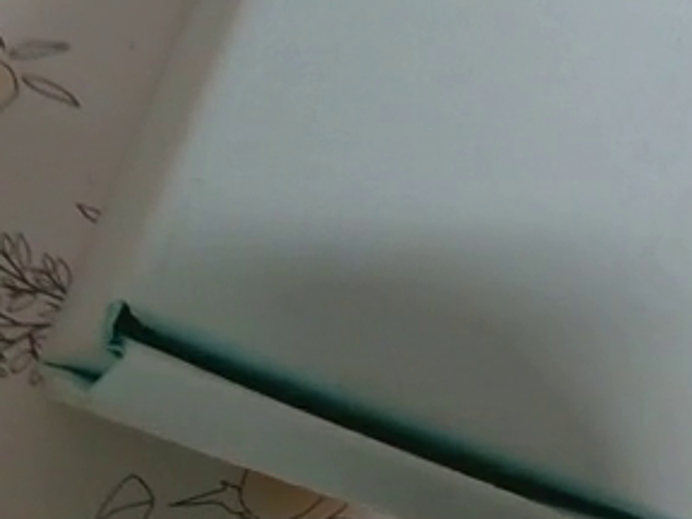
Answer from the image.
<question>What's the distance from my viewpoint to the surface at (380, 481) in millimeters? No need to be exact. Reply in plain English.</question>
<answer>About 93 millimetres.</answer>
<question>Is the surface at (613, 366) more distant from the camera than 250 millimetres?</question>
<answer>no</answer>
<question>How far off is the surface at (565, 205) from the surface at (585, 347) in millimeters? No need to be exact. Reply in plain English.</question>
<answer>Estimated: 16 millimetres.</answer>
<question>Report the depth value at the surface at (585, 347). Use millimeters. No need to be exact. Reply in plain English.</question>
<answer>It's about 103 millimetres away.</answer>
<question>Report the depth value at the surface at (565, 205). Use millimeters. No need to be exact. Reply in plain English.</question>
<answer>Close to 105 millimetres.</answer>
<question>How far away does the surface at (191, 25) sit from the point where this was shot in millimeters? No need to be exact. Reply in plain English.</question>
<answer>Looks like 131 millimetres.</answer>
